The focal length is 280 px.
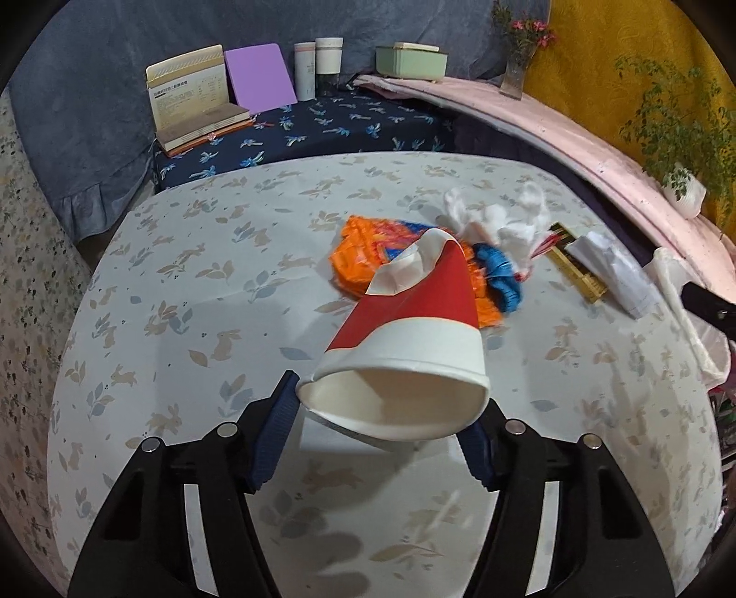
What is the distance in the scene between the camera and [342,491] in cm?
11.7

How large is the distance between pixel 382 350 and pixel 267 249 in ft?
0.59

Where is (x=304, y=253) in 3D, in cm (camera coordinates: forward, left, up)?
(21.9, 5.1, 3.6)

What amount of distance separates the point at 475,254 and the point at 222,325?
181 millimetres

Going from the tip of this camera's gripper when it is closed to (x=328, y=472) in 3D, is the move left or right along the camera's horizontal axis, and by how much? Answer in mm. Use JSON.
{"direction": "left", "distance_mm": 20}

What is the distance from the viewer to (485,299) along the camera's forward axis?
0.18 meters

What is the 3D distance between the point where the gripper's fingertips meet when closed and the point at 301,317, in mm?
71

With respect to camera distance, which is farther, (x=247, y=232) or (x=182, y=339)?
(x=247, y=232)

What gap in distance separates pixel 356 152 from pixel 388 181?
0.28m

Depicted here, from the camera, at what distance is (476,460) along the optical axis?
0.230 feet

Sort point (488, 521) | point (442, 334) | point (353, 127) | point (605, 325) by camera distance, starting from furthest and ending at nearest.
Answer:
point (353, 127) > point (605, 325) > point (488, 521) > point (442, 334)

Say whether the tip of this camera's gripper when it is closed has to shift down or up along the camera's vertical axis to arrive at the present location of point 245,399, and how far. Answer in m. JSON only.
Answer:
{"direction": "down", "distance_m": 0.022}

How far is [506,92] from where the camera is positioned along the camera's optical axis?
79.0 centimetres

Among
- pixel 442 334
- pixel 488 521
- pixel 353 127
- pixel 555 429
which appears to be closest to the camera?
pixel 442 334

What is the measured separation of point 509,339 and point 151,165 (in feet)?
2.65

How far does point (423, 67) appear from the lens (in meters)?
0.62

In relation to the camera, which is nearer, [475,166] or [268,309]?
[268,309]

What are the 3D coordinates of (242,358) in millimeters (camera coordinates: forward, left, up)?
(159, 78, -37)

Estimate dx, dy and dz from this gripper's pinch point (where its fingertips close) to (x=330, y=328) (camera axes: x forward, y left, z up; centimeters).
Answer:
(4.6, 2.4, 1.6)

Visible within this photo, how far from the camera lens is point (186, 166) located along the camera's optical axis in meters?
0.39

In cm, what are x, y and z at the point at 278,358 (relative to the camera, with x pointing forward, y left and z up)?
(16.1, 5.4, -3.6)

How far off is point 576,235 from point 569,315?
140 mm

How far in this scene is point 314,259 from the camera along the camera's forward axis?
215 mm

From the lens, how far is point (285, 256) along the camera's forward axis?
0.708 feet

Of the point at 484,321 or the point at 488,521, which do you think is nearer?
the point at 488,521

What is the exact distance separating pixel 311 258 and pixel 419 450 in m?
0.15

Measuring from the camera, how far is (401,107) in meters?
0.65
